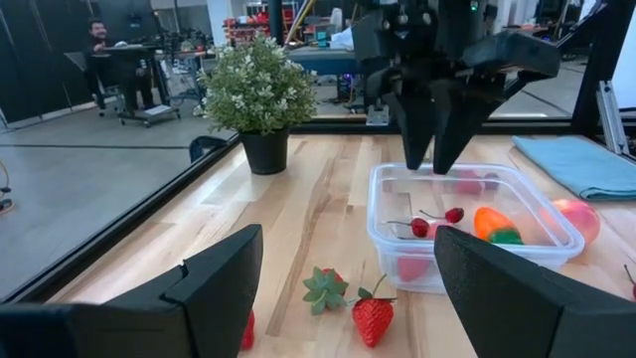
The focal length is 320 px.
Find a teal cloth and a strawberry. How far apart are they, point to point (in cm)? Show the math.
Teal cloth: pixel (588, 169), depth ≈ 47.2 cm
Strawberry: pixel (328, 286), depth ≈ 28.5 cm
Difference across the image ≈ 40.7 cm
Depth difference = 47.2 - 28.5 = 18.7 cm
Total distance = √(difference across the image² + depth difference²) = √(40.7² + 18.7²) = 44.8 cm
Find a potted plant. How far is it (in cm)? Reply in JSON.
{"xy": [259, 97], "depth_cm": 46.5}
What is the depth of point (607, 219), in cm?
38.0
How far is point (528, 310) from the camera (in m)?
0.07
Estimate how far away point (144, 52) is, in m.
3.28
